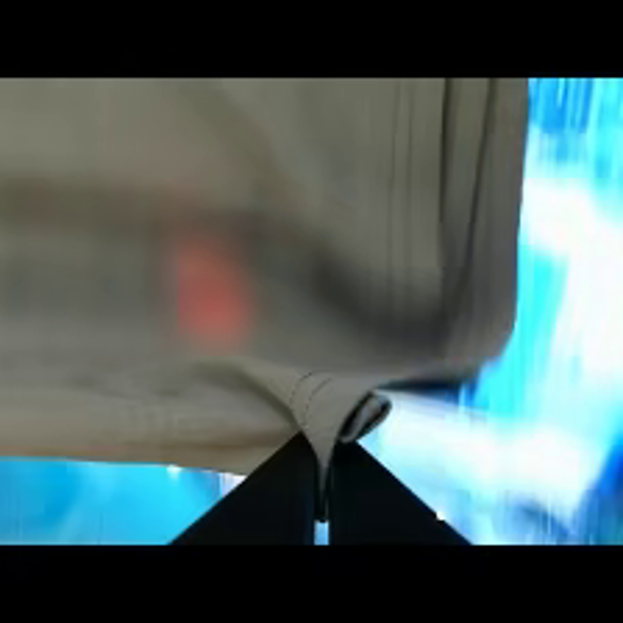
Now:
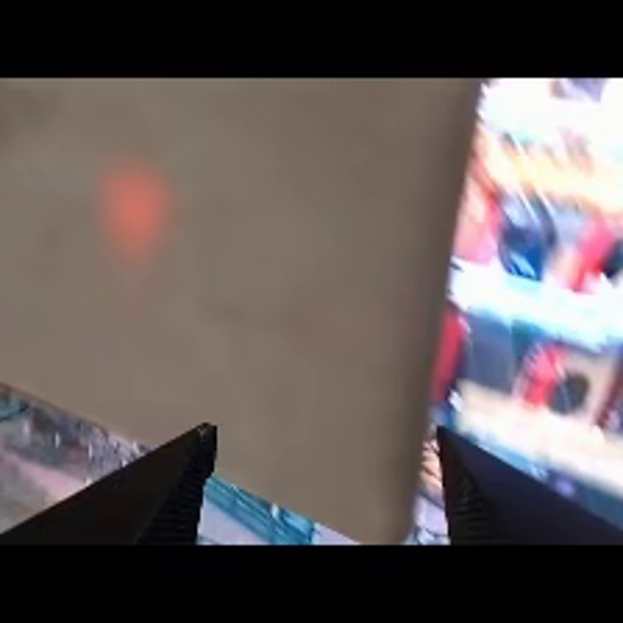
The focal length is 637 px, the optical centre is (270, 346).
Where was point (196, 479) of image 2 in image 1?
on the gripper
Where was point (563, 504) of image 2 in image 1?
on the gripper
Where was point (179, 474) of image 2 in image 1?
on the gripper
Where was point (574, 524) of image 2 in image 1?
on the gripper
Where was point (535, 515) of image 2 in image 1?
on the gripper
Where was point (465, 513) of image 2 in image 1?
on the gripper
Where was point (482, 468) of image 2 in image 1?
on the gripper
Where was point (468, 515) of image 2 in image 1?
on the gripper
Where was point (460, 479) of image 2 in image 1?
on the gripper
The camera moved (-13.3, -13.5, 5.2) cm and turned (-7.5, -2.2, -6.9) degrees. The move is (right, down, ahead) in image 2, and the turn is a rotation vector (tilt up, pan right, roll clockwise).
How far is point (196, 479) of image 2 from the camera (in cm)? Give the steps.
In image 1: it moves with the camera, so can't triangulate
Estimated depth ≈ 15.0 cm
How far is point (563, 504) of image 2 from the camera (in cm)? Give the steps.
In image 1: it moves with the camera, so can't triangulate
Estimated depth ≈ 12.0 cm
